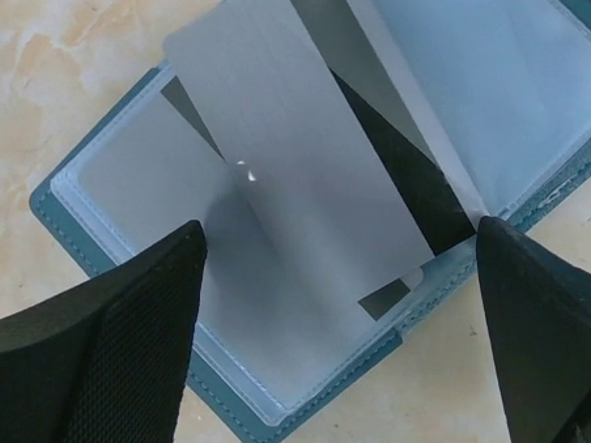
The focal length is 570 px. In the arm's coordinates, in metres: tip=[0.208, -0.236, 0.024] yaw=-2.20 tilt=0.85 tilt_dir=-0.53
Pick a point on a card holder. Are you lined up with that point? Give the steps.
Card holder: at (513, 34)
Spot straight below the gripper: (344, 231)
Error right in the picture ~ 0.043 m
Error up in the picture ~ 0.052 m
Picture right, in the arm's axes = (cos(yaw), sin(yaw)) = (cos(-2.20), sin(-2.20)) = (-0.589, -0.808)
Picture up, in the arm's axes = (-sin(yaw), cos(yaw)) = (0.808, -0.589)
Move = error right * picture right + error up * picture up = 0.043 * (-0.589, -0.808) + 0.052 * (0.808, -0.589) = (0.017, -0.065) m
New position = tip + move = (0.208, -0.236) + (0.017, -0.065) = (0.225, -0.301) m
Distance to move = sqrt(0.017**2 + (-0.065)**2) = 0.067 m
Lined up (within 0.02 m)? 0.067 >= 0.02, so no
